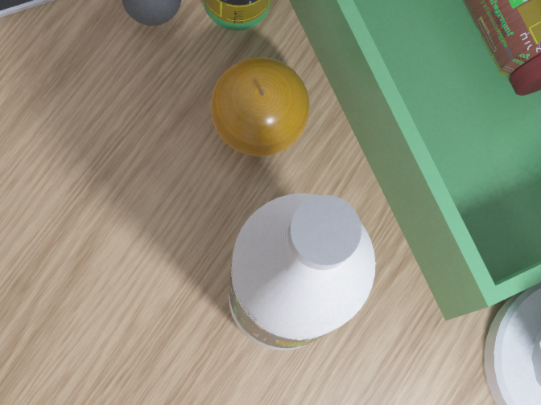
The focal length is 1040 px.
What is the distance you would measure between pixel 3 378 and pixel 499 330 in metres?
0.34

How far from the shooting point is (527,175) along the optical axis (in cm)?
75.5

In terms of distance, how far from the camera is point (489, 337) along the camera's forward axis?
0.72m

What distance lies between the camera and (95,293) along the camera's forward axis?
28.64 inches

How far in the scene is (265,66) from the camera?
703mm

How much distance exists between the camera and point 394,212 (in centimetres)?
74.4

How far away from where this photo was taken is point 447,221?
62.6 centimetres

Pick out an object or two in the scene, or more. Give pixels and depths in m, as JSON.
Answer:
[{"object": "bottle", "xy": [299, 270], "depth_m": 0.473}, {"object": "jar", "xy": [525, 43], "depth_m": 0.701}]

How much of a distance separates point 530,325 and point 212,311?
218mm

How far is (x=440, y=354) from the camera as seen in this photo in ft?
2.40

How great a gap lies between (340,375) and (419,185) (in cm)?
15.9

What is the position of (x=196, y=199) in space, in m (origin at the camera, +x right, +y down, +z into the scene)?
(-0.053, -0.002, 0.743)

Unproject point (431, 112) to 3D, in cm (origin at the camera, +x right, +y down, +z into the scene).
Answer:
(11.7, -6.6, 76.0)

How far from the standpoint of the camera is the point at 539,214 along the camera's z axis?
75.0cm

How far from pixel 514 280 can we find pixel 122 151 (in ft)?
0.96
